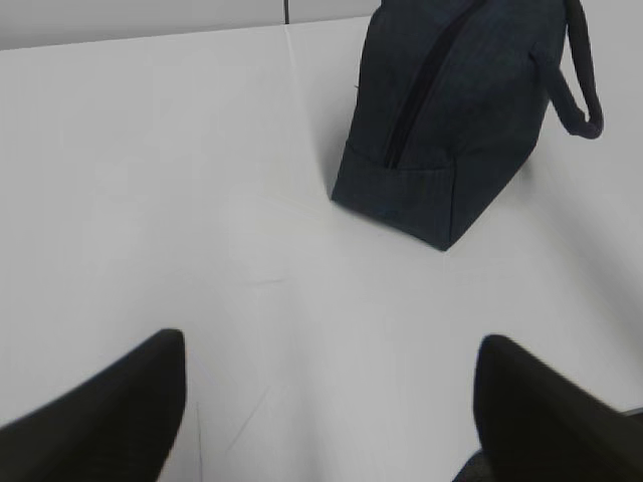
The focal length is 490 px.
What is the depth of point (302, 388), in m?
0.358
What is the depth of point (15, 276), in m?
0.422
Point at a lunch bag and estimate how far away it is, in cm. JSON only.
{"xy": [452, 111], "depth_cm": 34.9}
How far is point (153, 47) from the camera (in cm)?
65.7
